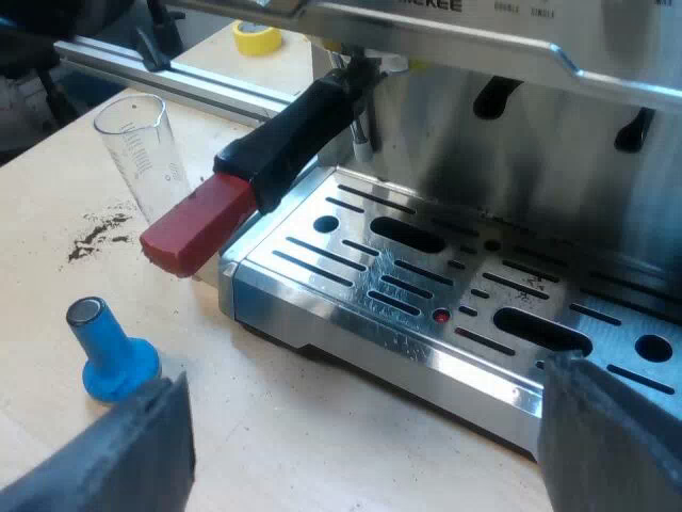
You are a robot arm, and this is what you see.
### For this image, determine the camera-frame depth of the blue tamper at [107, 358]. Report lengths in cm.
41.6 cm.

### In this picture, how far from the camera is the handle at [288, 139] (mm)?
Around 299 mm.

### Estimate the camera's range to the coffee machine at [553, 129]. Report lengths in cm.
It's about 37.2 cm away.

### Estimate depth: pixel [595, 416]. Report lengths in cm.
Maybe 9.0 cm.

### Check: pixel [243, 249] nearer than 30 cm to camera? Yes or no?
no

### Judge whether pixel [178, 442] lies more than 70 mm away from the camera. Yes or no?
yes

